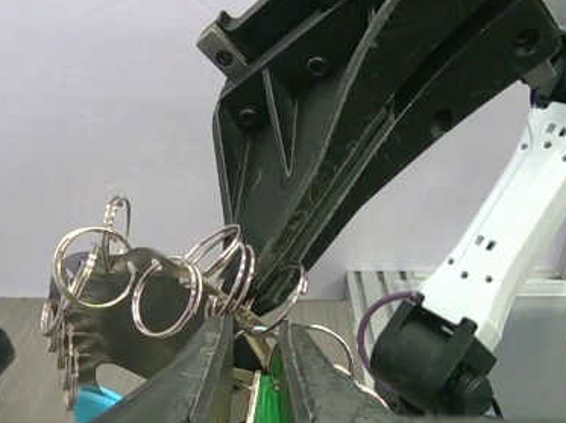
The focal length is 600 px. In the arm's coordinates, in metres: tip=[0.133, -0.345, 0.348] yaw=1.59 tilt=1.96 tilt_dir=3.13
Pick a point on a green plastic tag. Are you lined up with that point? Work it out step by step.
Green plastic tag: at (266, 394)
Spot straight below the gripper: (255, 382)
Offset right in the picture: about 0.002 m
Offset up in the picture: about -0.003 m
Picture right, in the arm's axes = (cos(yaw), sin(yaw)) = (cos(1.59), sin(1.59)) = (-0.019, 1.000)
Picture up, in the arm's axes = (-sin(yaw), cos(yaw)) = (-1.000, -0.019)
Move = offset right * picture right + offset up * picture up = 0.002 * (-0.019, 1.000) + (-0.003) * (-1.000, -0.019) = (0.003, 0.002) m
Target = tip + move = (0.133, -0.345) + (0.003, 0.002) = (0.136, -0.343) m
Distance to move = sqrt(0.003^2 + 0.002^2) = 0.004 m
Lined up (within 0.02 m)? 0.004 < 0.02, so yes
